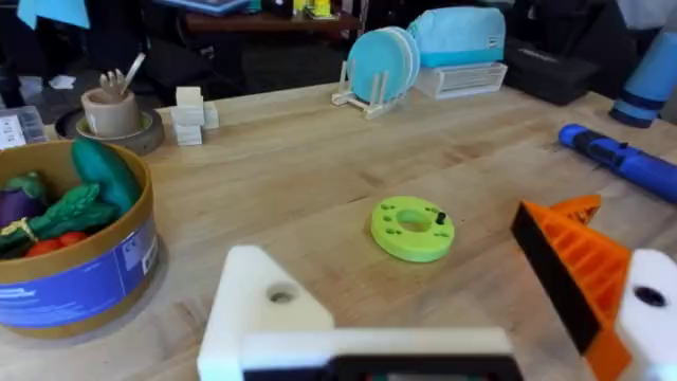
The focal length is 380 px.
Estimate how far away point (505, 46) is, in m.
0.886
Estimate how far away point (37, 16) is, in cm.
153.8
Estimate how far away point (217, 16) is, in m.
1.431
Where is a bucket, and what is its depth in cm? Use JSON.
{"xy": [78, 280], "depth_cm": 26.3}
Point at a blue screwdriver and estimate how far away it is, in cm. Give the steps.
Pixel: (624, 159)
Edge pixels: (615, 172), (629, 145)
Apparent span = √((629 - 615)² + (172 - 145)²) = 30 px
Physical span ≈ 4.5 cm
Depth = focal length × physical span / apparent span = 380 × 4.5 / 30 = 57.0 cm
